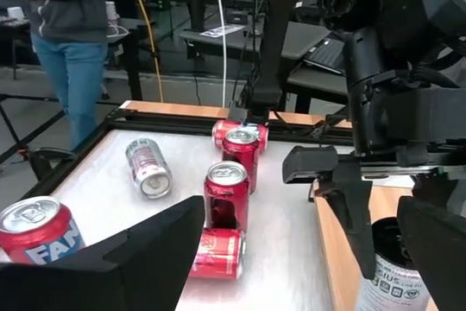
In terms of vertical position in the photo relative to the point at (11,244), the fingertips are further up.
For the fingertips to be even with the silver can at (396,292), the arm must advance 0.06 metres.
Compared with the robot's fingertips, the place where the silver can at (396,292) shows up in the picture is lower.
